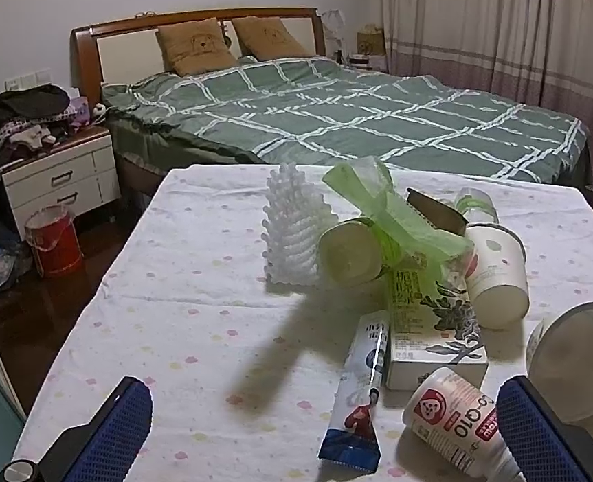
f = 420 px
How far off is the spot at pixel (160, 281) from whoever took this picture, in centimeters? 41.1
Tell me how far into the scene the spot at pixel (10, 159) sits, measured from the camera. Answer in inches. 61.5
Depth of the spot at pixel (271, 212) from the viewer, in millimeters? 295
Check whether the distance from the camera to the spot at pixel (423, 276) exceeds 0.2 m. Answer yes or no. Yes.
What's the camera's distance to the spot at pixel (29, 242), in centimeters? 162.0
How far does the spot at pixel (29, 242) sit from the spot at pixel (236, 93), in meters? 1.252
